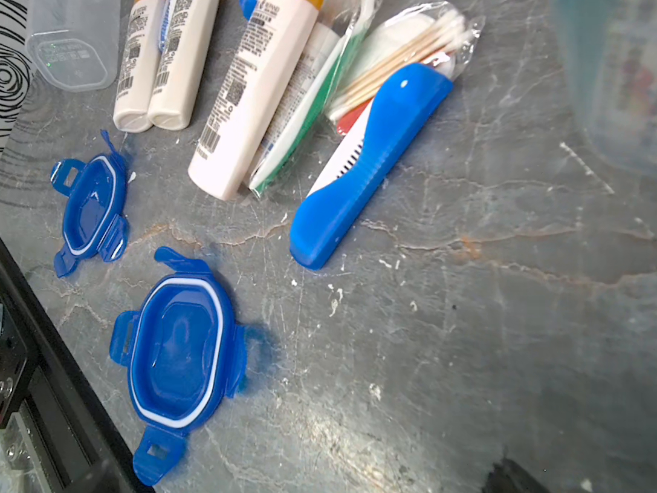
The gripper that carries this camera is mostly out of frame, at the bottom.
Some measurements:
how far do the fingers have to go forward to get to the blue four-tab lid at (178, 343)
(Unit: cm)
12.7 centimetres.
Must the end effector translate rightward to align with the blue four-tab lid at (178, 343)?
No.
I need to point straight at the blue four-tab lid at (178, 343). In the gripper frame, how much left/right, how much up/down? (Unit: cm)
Left 7.6 centimetres / down 6.4 centimetres.
